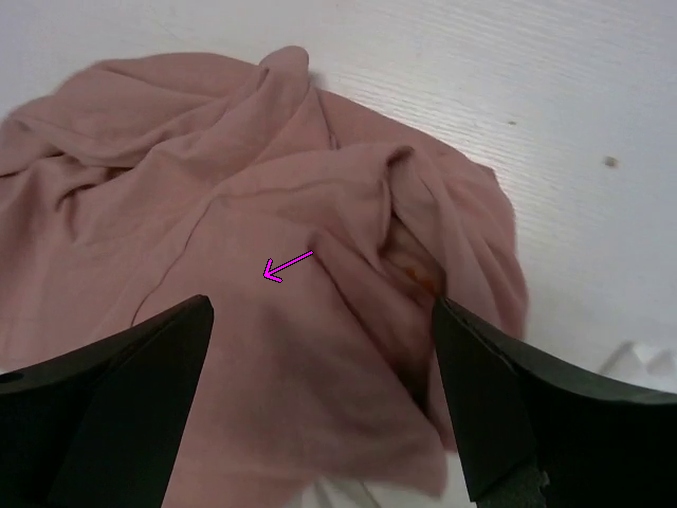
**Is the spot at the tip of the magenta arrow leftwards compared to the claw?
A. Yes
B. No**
A

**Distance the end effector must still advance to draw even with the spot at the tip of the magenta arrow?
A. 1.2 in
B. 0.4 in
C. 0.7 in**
A

